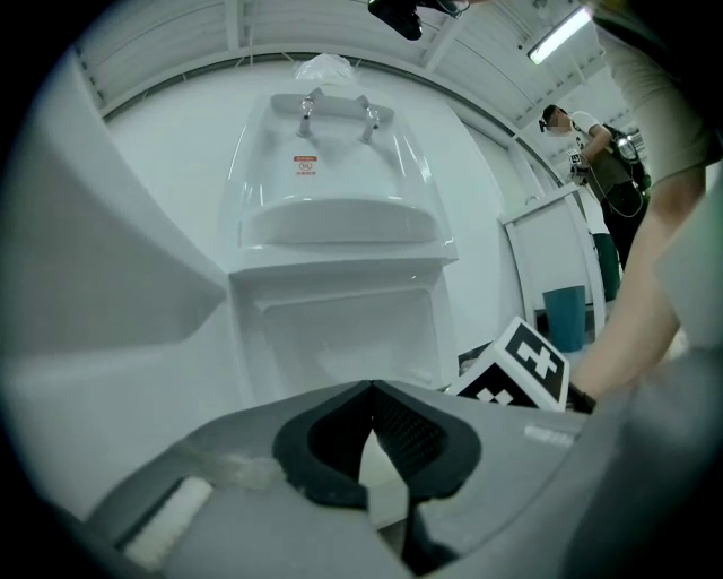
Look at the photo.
Query: whats closer to the camera point column 453, row 171 or point column 465, row 260
Result: Point column 465, row 260.
Query: Compare point column 465, row 377 with point column 519, row 274: which one is closer to the camera?
Result: Point column 465, row 377.
Query: Say the depth of point column 497, row 251.
Result: 85.7 cm.
Query: depth of point column 516, row 271
Result: 90.2 cm.
Query: What's the depth to point column 495, row 279?
Result: 80.3 cm.
Query: How long would a straight line from point column 465, row 377 to point column 453, row 171 be?
Result: 123.1 cm.
